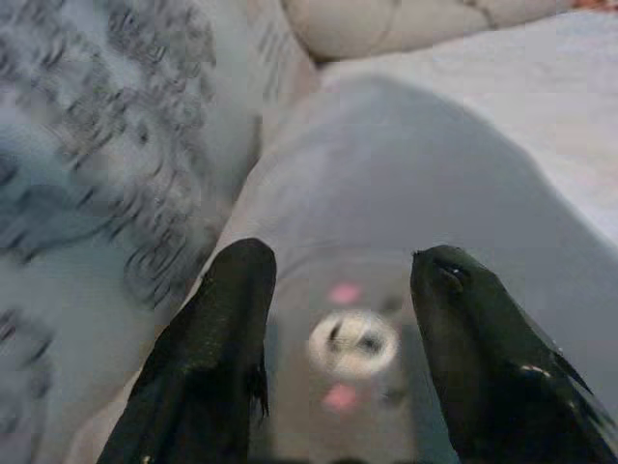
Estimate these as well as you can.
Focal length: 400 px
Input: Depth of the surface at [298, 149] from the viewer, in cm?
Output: 26.5 cm.
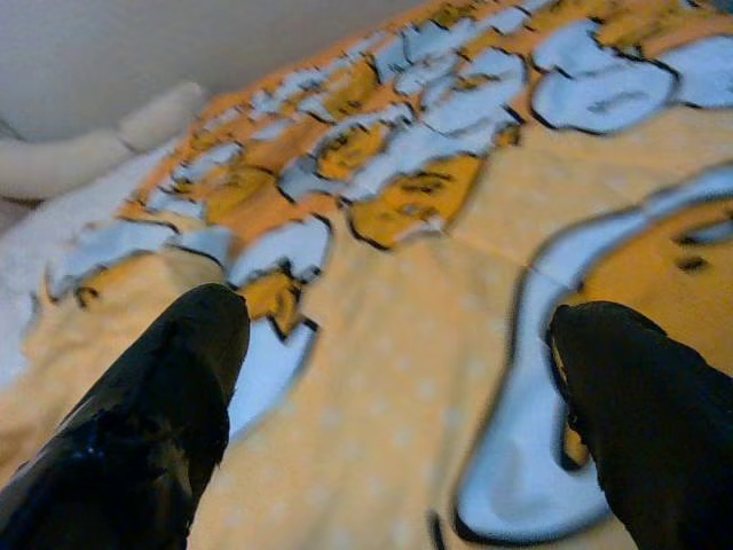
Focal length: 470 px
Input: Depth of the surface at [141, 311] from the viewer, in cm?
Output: 38.0 cm.
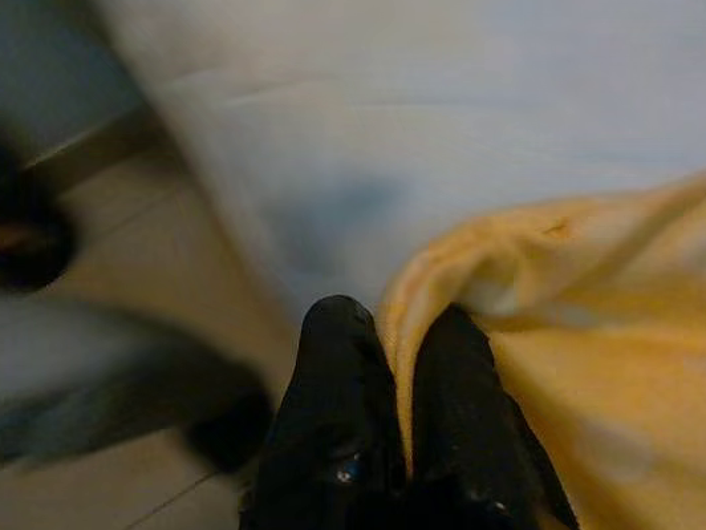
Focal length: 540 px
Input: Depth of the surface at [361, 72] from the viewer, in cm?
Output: 29.8 cm.
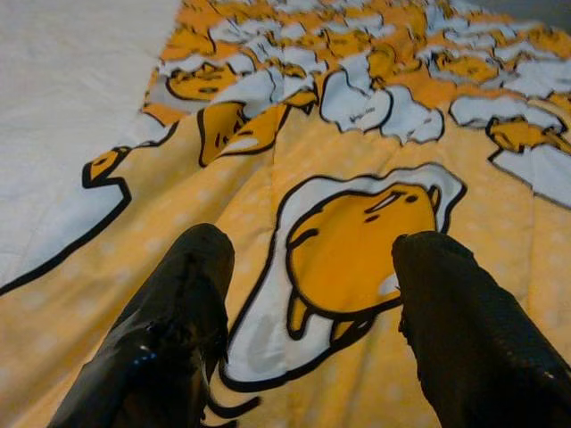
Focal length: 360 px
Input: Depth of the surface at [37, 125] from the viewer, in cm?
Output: 44.7 cm.
